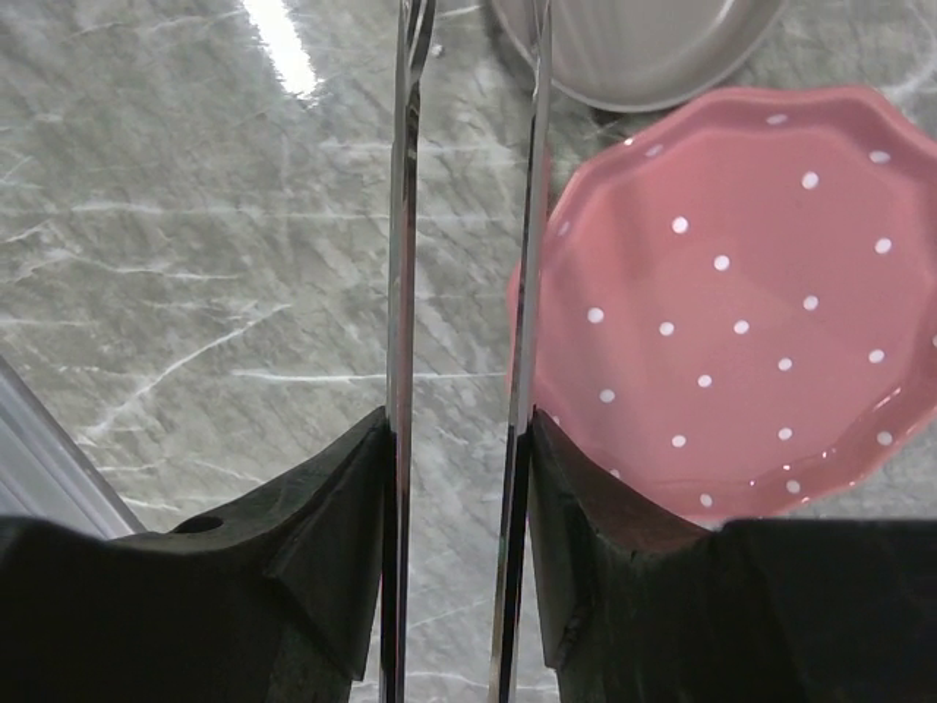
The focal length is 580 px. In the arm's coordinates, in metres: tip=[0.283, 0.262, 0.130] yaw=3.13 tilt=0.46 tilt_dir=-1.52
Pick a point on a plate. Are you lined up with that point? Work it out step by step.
Plate: at (625, 54)
Going straight down, the gripper lands at: (478, 282)
Gap right in the picture ≈ 0.056 m
Gap up in the picture ≈ 0.092 m
Picture right, in the arm's axes = (cos(yaw), sin(yaw)) = (cos(3.13), sin(3.13)) = (-1.000, 0.012)
Picture up, in the arm's axes = (-sin(yaw), cos(yaw)) = (-0.012, -1.000)
Move = gap right × picture right + gap up × picture up = 0.056 × (-1.000, 0.012) + 0.092 × (-0.012, -1.000) = (-0.057, -0.091) m
New position = tip + move = (0.283, 0.262) + (-0.057, -0.091) = (0.226, 0.171) m
Distance to move = √((-0.057)² + (-0.091)²) = 0.107 m
Lined up (within 0.02 m)? 0.107 ≥ 0.02, so no
